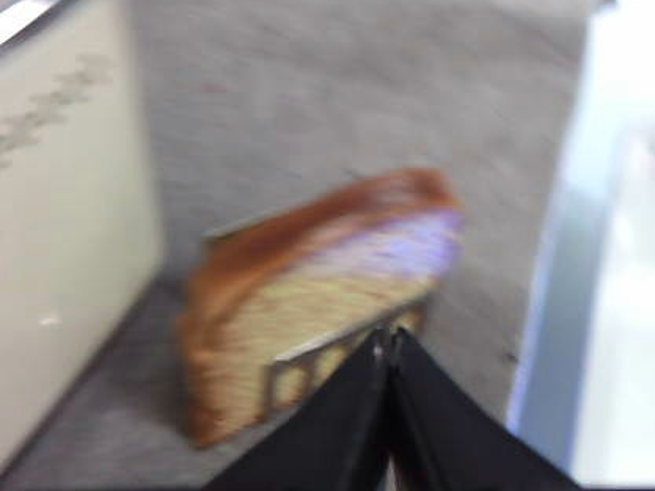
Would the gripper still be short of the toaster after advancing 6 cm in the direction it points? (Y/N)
Y

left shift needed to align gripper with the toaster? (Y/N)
Y

